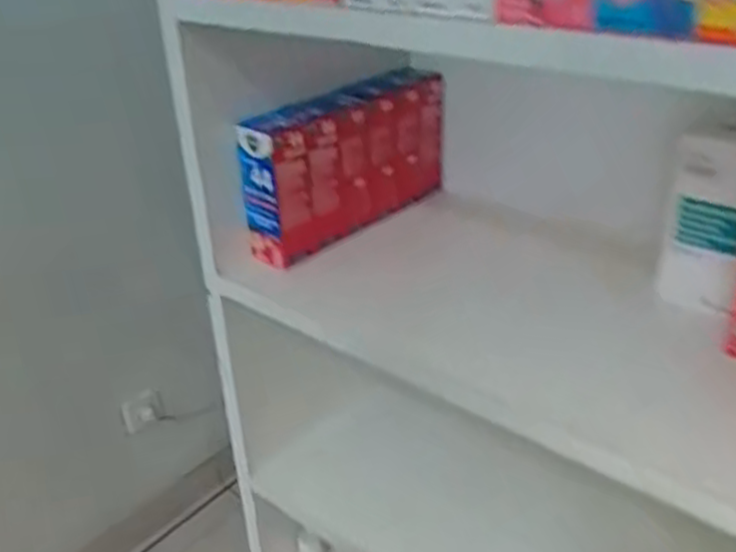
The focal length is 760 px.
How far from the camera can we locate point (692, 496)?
40.1cm

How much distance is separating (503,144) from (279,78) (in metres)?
0.221

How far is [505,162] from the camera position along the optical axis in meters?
0.672

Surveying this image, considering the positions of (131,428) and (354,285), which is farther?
(131,428)

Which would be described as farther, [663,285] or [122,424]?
[122,424]

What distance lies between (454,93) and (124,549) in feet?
4.732

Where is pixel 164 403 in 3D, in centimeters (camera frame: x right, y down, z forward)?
(-45.6, 28.5, 170.7)

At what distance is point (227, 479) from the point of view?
1896mm

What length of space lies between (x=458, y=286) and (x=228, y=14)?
0.354m

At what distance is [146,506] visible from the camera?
5.747 feet

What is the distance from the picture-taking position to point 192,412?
1.769 m

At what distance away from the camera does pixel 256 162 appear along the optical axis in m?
0.578

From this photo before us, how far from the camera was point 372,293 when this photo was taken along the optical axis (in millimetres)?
688

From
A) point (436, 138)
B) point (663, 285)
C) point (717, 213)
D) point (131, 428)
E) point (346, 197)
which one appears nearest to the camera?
point (717, 213)

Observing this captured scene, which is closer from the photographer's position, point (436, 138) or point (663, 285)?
point (663, 285)

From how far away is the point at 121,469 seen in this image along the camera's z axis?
1737mm

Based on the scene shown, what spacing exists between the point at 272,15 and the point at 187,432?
1465mm

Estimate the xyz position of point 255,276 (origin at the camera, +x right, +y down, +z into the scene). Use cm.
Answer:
(-9.2, 0.0, 62.7)

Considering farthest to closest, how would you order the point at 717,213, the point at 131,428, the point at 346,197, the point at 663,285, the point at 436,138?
the point at 131,428
the point at 436,138
the point at 346,197
the point at 663,285
the point at 717,213

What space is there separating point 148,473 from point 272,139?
1381 mm

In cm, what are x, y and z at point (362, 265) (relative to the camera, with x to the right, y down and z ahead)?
(-0.5, -0.9, 67.3)

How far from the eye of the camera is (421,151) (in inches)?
28.12
